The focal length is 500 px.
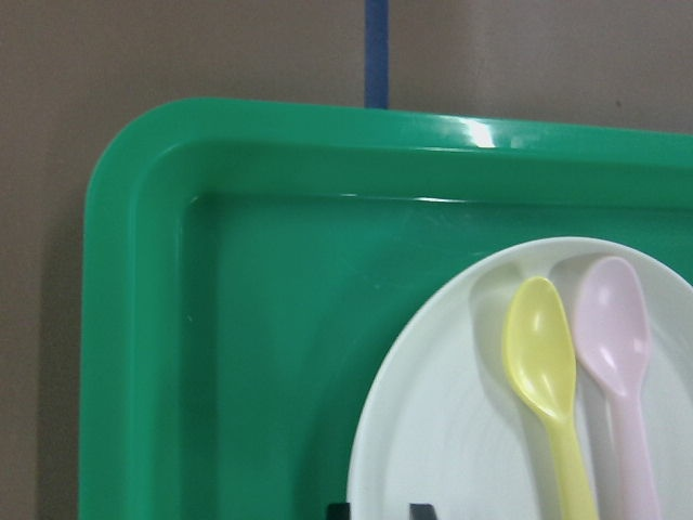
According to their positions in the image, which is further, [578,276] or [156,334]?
[578,276]

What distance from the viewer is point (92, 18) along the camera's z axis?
0.181m

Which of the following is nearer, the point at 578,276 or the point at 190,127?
the point at 190,127

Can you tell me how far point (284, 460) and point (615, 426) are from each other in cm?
12.4

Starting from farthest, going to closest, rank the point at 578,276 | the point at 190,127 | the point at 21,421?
the point at 578,276 > the point at 21,421 > the point at 190,127

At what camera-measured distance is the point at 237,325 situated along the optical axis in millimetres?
179

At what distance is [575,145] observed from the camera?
17.6 cm

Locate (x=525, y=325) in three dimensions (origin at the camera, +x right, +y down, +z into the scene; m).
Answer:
(0.065, 0.023, 0.182)

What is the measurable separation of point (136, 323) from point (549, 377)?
0.462 feet

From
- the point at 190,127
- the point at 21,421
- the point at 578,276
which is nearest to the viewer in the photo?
the point at 190,127

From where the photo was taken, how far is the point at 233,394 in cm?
17.6

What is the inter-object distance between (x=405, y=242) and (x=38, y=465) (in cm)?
15.1

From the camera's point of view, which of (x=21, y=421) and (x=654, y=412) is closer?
(x=21, y=421)

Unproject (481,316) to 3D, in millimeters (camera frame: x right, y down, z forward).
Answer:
(50, 20, 187)

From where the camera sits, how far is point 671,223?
0.228m

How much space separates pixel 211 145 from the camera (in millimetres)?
152

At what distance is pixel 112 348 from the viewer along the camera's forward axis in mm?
139

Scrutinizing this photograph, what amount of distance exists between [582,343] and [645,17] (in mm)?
169

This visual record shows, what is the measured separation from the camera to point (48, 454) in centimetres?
16.9

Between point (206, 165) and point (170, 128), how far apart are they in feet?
0.060

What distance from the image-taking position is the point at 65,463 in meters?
0.170

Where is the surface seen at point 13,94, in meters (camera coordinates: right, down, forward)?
(-0.115, -0.058, 0.173)

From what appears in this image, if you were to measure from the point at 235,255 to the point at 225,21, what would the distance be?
91 millimetres
